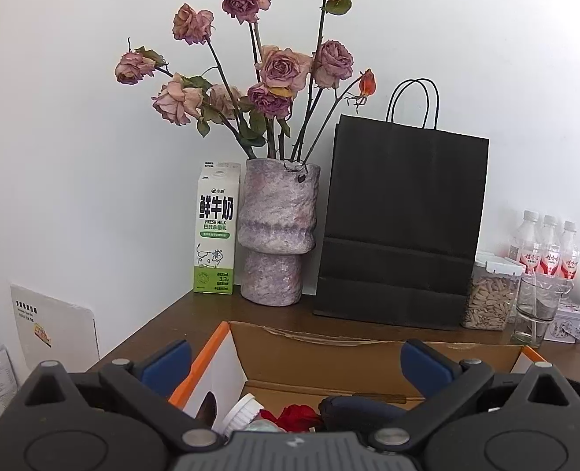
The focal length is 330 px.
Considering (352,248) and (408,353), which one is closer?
(408,353)

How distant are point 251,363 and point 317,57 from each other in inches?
15.68

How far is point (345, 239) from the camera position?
51.3cm

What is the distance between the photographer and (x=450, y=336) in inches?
18.82

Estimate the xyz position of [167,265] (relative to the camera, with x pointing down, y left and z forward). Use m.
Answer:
(0.064, 0.272, 0.692)

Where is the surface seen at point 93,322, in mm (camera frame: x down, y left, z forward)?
(225, 536, 755)

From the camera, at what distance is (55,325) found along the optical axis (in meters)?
0.782

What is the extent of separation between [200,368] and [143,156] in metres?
0.584

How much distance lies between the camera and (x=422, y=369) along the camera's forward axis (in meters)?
0.109

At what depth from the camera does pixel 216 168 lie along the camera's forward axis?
0.566m

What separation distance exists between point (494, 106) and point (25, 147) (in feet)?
3.994

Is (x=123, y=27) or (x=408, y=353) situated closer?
(x=408, y=353)

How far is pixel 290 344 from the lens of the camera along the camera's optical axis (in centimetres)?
30.3

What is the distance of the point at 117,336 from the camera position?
75.0 cm

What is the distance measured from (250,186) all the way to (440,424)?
49.2 centimetres

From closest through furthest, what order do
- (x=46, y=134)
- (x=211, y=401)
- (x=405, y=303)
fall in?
(x=211, y=401)
(x=405, y=303)
(x=46, y=134)

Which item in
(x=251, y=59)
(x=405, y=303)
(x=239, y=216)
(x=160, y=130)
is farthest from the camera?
(x=160, y=130)

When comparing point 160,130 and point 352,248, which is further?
point 160,130

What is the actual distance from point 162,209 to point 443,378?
0.677 meters

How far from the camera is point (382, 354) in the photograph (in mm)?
297

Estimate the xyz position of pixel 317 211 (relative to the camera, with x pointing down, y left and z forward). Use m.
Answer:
(-0.043, -0.048, 0.578)

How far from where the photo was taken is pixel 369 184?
1.651 feet

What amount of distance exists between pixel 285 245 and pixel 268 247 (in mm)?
26
